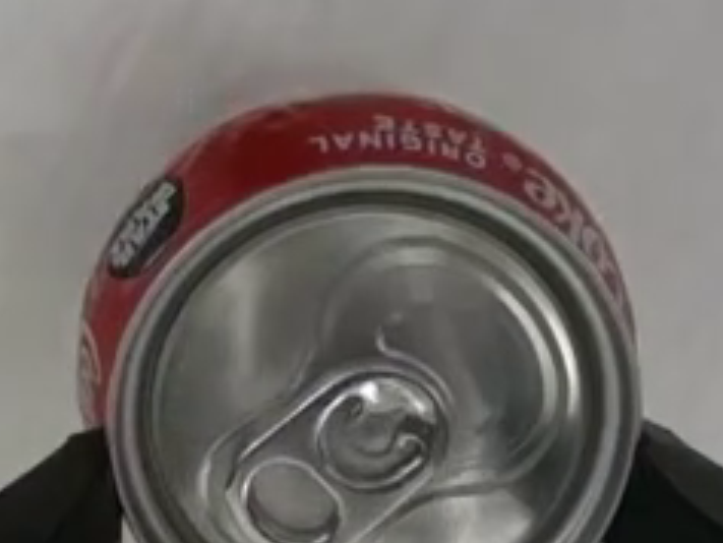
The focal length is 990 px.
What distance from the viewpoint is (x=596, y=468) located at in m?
0.100

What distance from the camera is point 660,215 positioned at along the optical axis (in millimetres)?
247

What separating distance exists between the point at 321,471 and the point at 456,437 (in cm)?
1.3

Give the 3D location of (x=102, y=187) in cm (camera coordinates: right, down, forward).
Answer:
(-5.7, -1.8, 21.3)

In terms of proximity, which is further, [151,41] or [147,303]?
[151,41]

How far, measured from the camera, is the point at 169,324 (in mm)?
92

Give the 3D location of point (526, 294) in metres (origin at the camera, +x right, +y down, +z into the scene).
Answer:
(0.015, 0.002, 0.094)

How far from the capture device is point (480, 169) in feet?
0.306

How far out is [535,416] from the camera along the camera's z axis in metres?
0.097

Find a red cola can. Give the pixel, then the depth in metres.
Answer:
[367, 364], 0.094 metres

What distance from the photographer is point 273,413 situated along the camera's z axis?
0.307 ft

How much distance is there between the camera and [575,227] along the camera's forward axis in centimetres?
9.5

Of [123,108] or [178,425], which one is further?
[123,108]

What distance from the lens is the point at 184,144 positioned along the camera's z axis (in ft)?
0.707

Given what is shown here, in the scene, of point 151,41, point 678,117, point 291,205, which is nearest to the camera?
point 291,205
